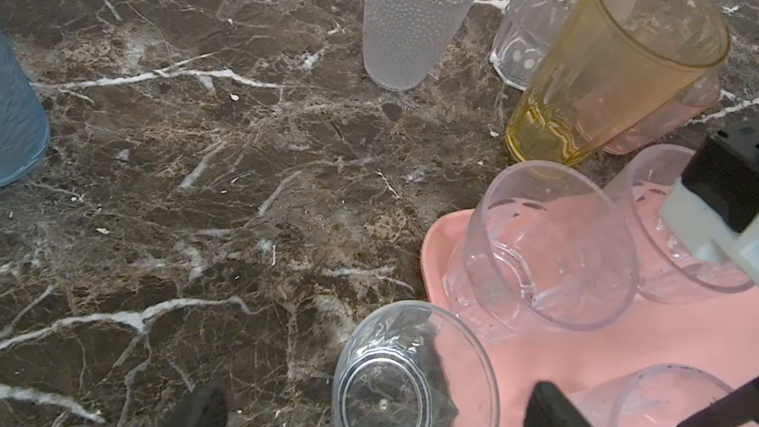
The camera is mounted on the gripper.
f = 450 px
Question: Which way should the gripper move sideways to back away from the tall amber-yellow translucent tumbler, left or right, from the camera's view?
Answer: Left

Question: Is the salmon-pink rectangular tray seen at (x=729, y=335)'s pixel x-coordinate less than half the image width?
Answer: No

Question: If this photo were rotated 180 degrees, would the salmon-pink rectangular tray seen at (x=729, y=335) end up left of centre?
Answer: Yes

